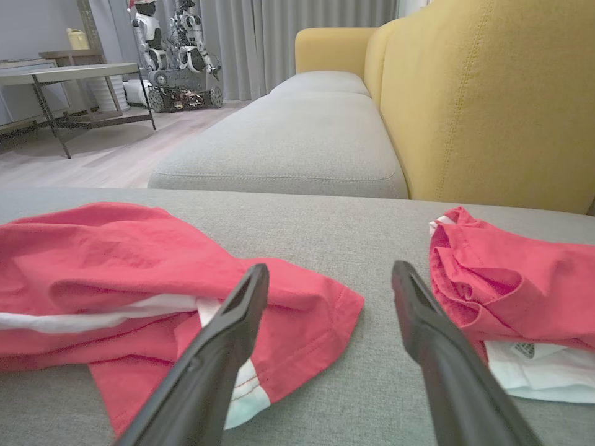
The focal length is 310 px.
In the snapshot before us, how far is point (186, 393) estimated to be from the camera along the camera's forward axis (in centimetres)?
6.2

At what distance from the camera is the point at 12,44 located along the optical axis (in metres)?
2.412

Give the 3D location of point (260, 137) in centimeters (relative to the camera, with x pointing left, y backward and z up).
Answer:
(8.6, -75.0, 20.0)

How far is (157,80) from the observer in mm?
3086

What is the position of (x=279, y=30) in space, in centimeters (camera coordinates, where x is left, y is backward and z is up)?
(17.9, -329.9, 197.2)

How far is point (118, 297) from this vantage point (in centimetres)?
18.7

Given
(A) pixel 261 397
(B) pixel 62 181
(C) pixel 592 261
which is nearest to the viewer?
(A) pixel 261 397

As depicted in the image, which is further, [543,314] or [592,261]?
[592,261]

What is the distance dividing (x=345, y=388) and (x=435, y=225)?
0.186 metres

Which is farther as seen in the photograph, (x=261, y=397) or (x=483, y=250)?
(x=483, y=250)

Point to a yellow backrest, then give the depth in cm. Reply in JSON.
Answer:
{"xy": [517, 93], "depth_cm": 43.2}

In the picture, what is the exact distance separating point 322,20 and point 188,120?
1.715 metres

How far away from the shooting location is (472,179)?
1.663ft

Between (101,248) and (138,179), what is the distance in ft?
4.953

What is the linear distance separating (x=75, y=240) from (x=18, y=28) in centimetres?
328.8

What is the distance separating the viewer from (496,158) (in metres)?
0.480

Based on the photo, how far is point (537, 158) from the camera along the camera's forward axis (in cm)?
46.7

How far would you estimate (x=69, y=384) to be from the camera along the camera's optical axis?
0.197 meters
